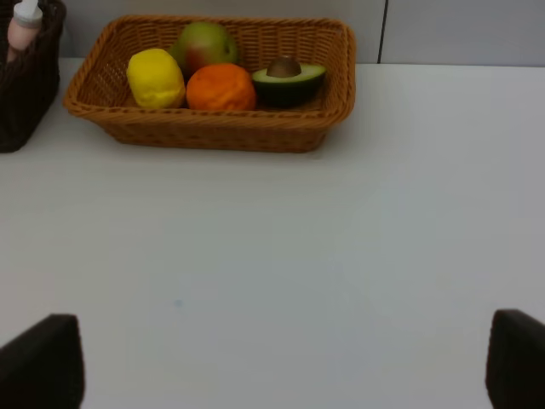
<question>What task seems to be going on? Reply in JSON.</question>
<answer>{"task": "picking or placing items at a basket on a table"}</answer>
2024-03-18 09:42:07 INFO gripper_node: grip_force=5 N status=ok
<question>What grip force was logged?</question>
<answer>5 N</answer>
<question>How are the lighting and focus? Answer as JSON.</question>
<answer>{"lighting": "even, slightly dim", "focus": "mostly clear, gripper tips at the edges blurry"}</answer>
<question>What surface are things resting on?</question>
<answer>A plain white tabletop</answer>
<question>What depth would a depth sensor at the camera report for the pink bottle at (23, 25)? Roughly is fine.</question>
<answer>55 centimetres</answer>
